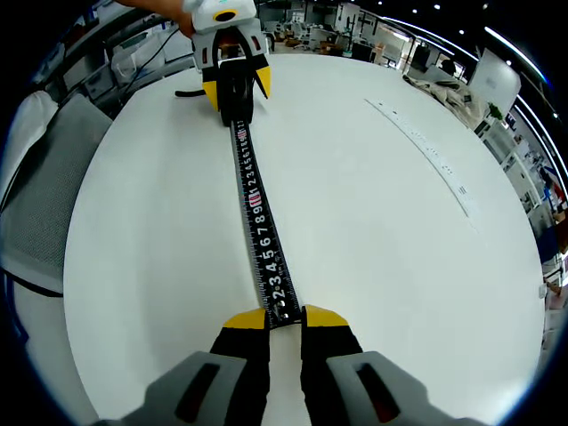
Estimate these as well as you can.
### Say whether the tape measure near <236, 97> sits closer to the lens than the blade near <257, 214> does. Write 1 for yes and 0 for no.
0

### closer one? the power strip near <426, 151> / pixel <305, 177>
pixel <305, 177>

### Depth reading at pixel <296, 334>? Give it in meters. Roughly is fine. Digits only.
0.12

### Distance from the blade near <257, 214> to the tape measure near <236, 97>? Give it in meters. Roughly is fine. Digits only.
0.16

### So how far away from us is pixel <347, 269> in this picture? Give it in meters. Roughly is fine. Digits only.
0.14

### Which is further off, pixel <315, 65> or pixel <255, 100>?
pixel <315, 65>

